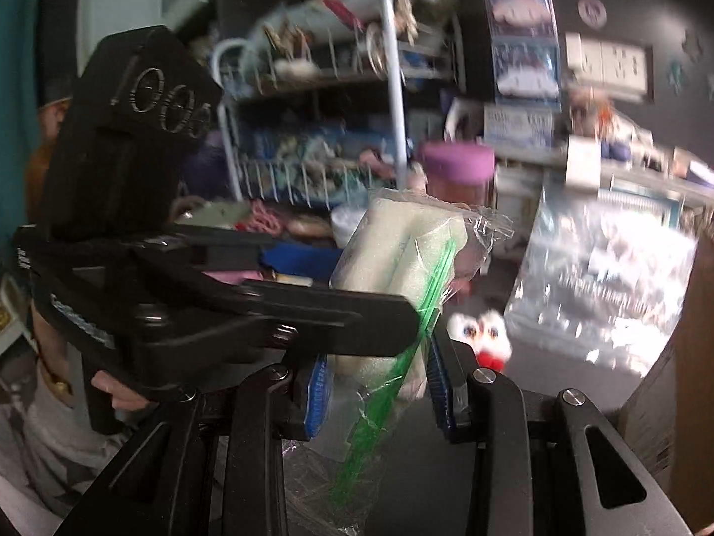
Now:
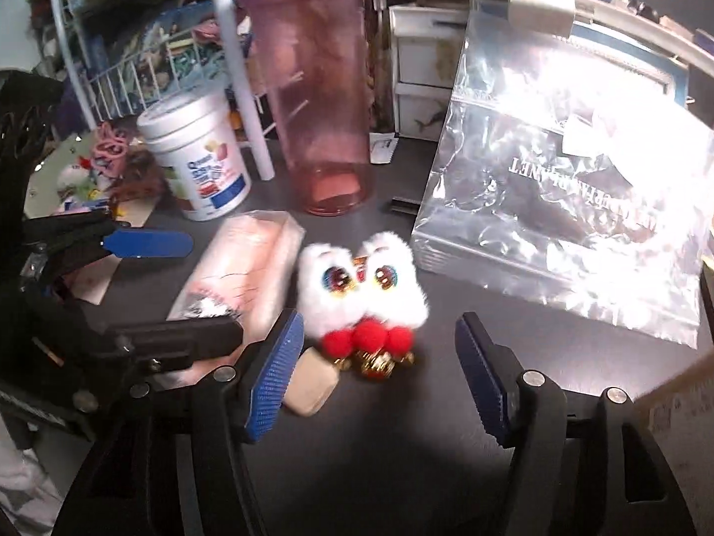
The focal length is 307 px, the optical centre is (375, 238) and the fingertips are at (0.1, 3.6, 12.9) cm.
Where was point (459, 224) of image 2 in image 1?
[528, 310]
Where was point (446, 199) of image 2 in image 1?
[523, 297]
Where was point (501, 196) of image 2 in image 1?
[552, 295]
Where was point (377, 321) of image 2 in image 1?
[488, 354]
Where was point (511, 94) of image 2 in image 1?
[562, 235]
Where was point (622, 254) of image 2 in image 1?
[624, 328]
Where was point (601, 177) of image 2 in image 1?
[611, 283]
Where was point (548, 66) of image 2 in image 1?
[585, 214]
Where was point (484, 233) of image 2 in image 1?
[541, 316]
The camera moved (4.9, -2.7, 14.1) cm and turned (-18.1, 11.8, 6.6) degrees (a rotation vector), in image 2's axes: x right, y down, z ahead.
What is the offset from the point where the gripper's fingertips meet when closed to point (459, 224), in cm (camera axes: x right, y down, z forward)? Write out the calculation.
Match in image 1: (528, 310)
Lens distortion: too large to triangulate
Estimated depth ≈ 16.9 cm
Right of the camera ≈ 4.8 cm
Down from the camera ≈ -0.8 cm
From the fingertips = (right, down, depth) - fingertips = (4.8, -0.8, 16.9) - (0.1, 3.6, 12.9) = (4.7, -4.4, 4.0) cm
Between the fingers? no
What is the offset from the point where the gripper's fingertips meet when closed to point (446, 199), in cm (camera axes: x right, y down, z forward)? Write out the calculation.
Match in image 1: (523, 297)
Lens distortion: too large to triangulate
Estimated depth ≈ 17.1 cm
Right of the camera = (x - centre x) × depth / focal length = (446 - 375) × 17.1 / 307 = 4.0 cm
Down from the camera = (y - centre y) × depth / focal length = (199 - 238) × 17.1 / 307 = -2.2 cm
From the fingertips = (right, down, depth) - fingertips = (4.0, -2.2, 17.1) - (0.1, 3.6, 12.9) = (3.9, -5.8, 4.2) cm
Between the fingers? no
